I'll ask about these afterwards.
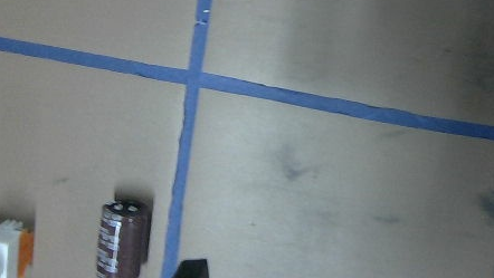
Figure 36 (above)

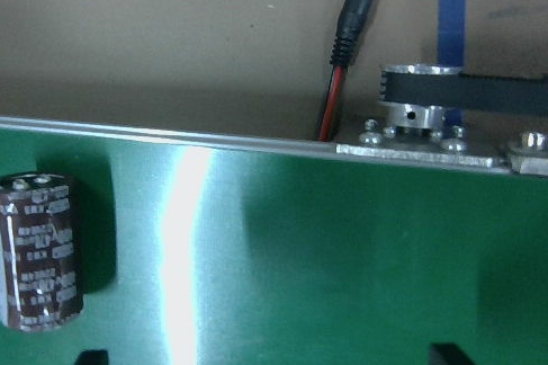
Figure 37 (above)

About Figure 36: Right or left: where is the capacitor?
Left
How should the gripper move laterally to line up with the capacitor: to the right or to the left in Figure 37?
Left
